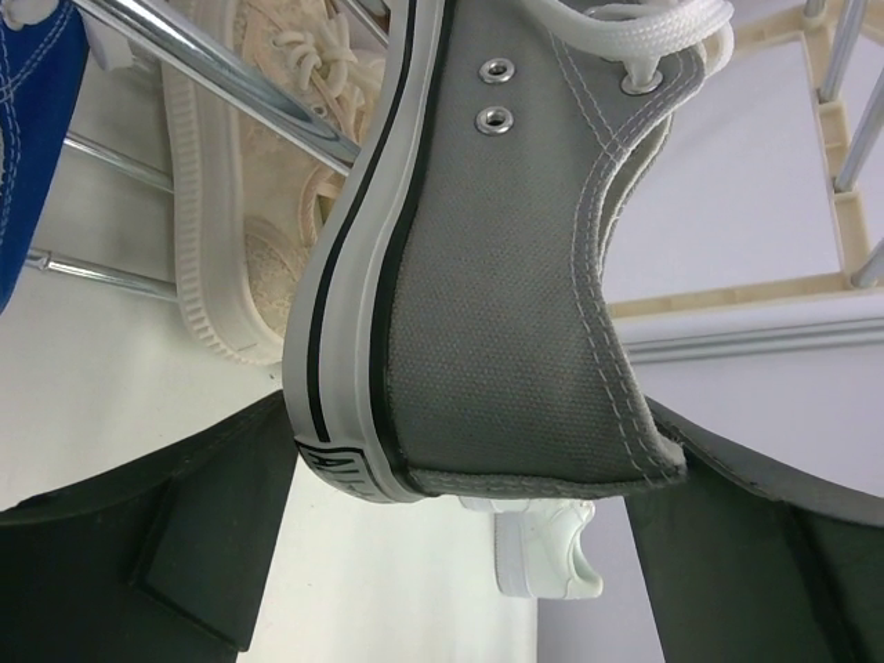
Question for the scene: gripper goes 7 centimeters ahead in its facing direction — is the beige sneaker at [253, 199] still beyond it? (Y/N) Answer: Y
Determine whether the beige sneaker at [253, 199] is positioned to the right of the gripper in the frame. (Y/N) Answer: N
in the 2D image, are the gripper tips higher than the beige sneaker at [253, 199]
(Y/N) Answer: N
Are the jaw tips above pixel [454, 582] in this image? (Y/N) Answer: Y
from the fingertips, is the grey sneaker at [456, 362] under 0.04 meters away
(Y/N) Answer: N
